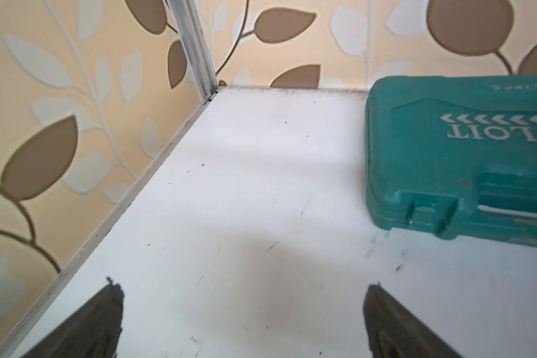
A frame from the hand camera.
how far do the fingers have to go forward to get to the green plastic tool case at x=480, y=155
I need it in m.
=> 0.124m
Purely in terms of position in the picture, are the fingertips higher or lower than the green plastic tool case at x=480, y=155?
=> Lower
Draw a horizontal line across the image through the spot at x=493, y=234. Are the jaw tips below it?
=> Yes
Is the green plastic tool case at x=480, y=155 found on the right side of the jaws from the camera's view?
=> Yes
